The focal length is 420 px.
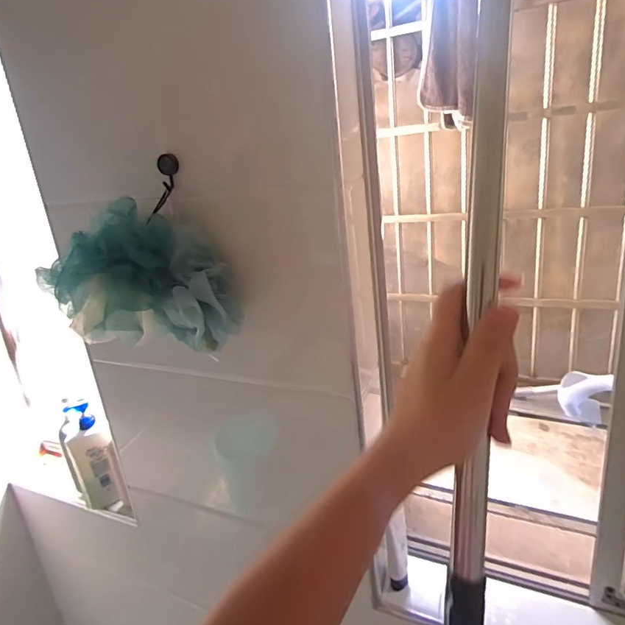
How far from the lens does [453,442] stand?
23.7 centimetres

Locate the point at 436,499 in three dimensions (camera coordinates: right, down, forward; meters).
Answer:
(0.272, 0.403, 0.989)

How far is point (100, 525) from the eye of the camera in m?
1.289

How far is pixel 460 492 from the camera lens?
0.259m

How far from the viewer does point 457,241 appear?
139.6 centimetres

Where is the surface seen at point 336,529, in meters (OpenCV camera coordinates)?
(0.013, 0.122, 0.258)

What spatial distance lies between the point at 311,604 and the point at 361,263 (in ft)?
1.367

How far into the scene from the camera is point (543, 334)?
135.5 cm

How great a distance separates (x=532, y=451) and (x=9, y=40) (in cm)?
137.7

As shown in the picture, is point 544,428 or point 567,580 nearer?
point 567,580

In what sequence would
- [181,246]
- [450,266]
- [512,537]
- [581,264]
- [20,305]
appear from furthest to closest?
1. [450,266]
2. [581,264]
3. [20,305]
4. [512,537]
5. [181,246]

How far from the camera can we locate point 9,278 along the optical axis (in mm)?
1078

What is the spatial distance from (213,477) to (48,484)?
1.066 metres

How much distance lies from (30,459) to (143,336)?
0.896 metres

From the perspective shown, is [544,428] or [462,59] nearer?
[462,59]

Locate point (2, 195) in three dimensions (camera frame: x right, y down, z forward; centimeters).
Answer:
(-84.1, -32.4, 108.3)

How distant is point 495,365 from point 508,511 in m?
0.876

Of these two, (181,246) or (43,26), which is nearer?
(181,246)

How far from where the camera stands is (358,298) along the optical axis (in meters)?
0.576

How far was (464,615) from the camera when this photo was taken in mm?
266

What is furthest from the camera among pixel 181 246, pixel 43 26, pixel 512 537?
pixel 512 537

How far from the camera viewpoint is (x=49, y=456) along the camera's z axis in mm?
1217

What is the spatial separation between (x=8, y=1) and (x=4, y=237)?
2.154ft
